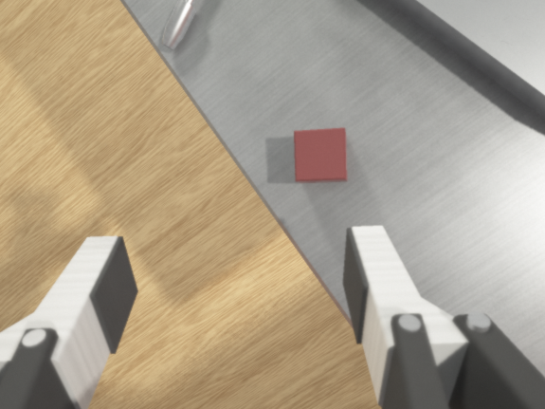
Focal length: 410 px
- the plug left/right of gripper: left
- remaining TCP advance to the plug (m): 0.095
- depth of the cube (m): 0.158
